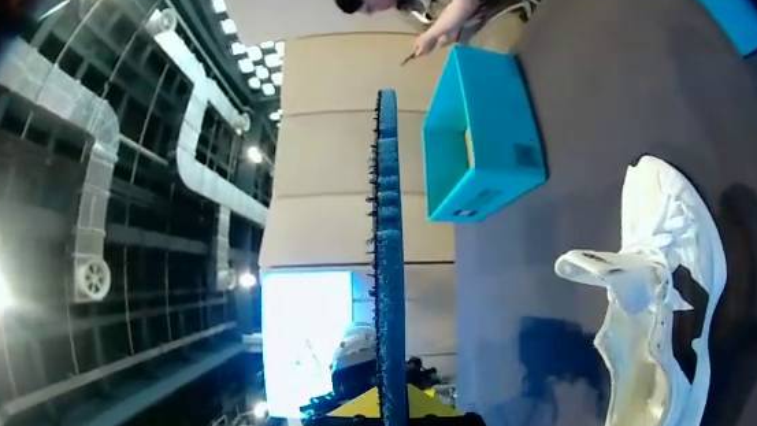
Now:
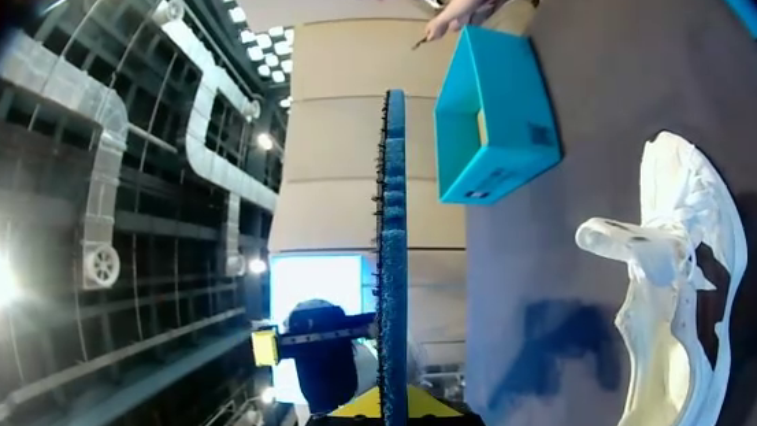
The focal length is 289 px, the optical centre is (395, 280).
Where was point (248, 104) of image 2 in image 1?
[238, 117]
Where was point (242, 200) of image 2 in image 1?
[233, 214]
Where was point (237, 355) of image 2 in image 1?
[229, 369]
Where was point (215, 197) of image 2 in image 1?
[205, 211]
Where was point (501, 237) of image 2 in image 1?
[489, 254]
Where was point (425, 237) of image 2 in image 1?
[415, 252]
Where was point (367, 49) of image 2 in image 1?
[356, 64]
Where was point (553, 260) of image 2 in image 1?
[539, 278]
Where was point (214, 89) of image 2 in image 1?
[204, 101]
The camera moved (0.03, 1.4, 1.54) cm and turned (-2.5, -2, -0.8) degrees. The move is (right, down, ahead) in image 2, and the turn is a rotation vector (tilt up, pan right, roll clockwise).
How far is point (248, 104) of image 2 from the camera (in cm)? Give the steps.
Match in image 1: (238, 117)
Lens distortion: too large to triangulate
Depth by eye ~ 505.6 cm
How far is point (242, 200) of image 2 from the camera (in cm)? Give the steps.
Match in image 1: (233, 214)
Lens distortion: too large to triangulate
Depth by eye ~ 590.2 cm
